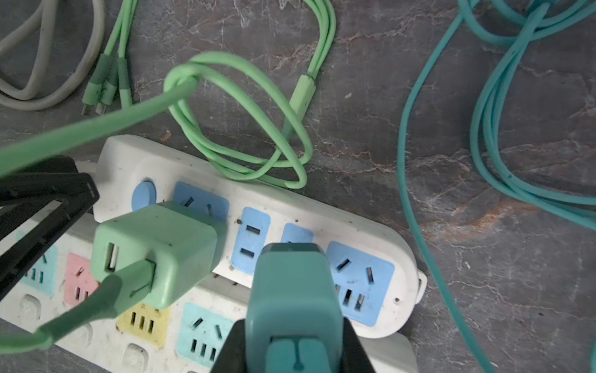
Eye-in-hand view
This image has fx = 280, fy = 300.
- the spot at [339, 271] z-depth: 14.7 cm
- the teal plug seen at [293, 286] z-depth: 8.2 cm
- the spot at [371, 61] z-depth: 15.9 cm
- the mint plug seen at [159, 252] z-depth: 11.5 cm
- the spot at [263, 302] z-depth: 7.6 cm
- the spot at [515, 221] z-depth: 15.4 cm
